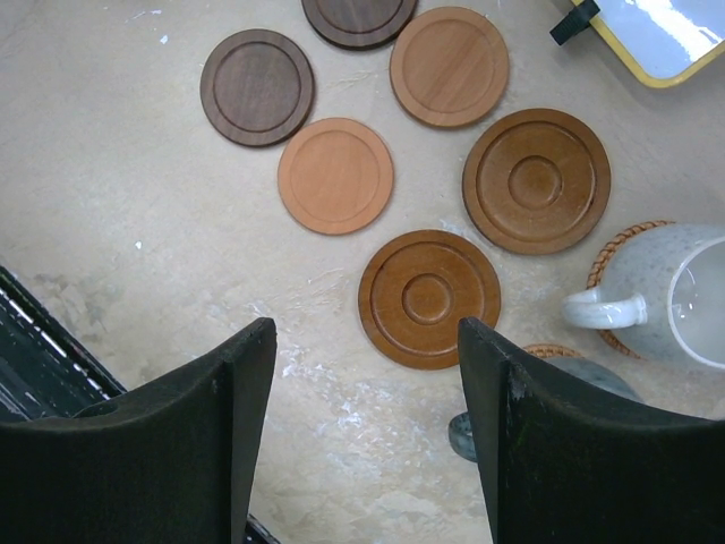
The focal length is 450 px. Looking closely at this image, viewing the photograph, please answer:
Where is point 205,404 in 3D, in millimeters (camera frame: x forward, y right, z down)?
(86, -32, 25)

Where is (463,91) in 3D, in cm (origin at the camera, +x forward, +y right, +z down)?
(33.5, 7.1, -14.1)

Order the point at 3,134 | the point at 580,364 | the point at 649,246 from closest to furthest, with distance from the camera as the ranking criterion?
1. the point at 649,246
2. the point at 580,364
3. the point at 3,134

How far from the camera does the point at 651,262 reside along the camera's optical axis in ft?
0.88

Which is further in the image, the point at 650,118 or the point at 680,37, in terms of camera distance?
the point at 650,118

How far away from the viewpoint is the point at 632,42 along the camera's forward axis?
30.4 cm

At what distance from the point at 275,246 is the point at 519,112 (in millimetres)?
213

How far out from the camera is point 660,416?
2.66 inches

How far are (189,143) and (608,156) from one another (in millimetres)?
329

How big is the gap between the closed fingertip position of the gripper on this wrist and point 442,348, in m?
0.21

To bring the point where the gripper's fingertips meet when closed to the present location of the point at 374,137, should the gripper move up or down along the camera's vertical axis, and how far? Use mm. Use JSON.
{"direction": "up", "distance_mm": 123}

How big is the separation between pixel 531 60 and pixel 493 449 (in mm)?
323

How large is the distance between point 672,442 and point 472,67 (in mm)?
341

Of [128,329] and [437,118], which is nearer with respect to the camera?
[437,118]

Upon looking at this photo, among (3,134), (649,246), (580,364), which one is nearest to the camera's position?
(649,246)

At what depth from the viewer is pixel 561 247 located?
336 millimetres

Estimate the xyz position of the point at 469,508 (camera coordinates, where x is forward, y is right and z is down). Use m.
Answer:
(0.365, 0.082, 0.190)

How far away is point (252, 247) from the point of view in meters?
0.36

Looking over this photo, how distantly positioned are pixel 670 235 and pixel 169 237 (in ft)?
1.19

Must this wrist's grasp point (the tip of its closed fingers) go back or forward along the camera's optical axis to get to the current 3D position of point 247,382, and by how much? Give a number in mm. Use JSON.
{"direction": "back", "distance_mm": 35}

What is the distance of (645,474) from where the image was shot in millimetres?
53

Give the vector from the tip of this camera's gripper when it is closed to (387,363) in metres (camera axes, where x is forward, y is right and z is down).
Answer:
(0.210, 0.016, 0.053)

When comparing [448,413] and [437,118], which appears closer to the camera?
[437,118]

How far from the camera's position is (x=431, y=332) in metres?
0.35

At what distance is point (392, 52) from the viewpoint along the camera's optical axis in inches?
13.25

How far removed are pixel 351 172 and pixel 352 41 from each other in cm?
9.9

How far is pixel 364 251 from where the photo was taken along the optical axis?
354 millimetres
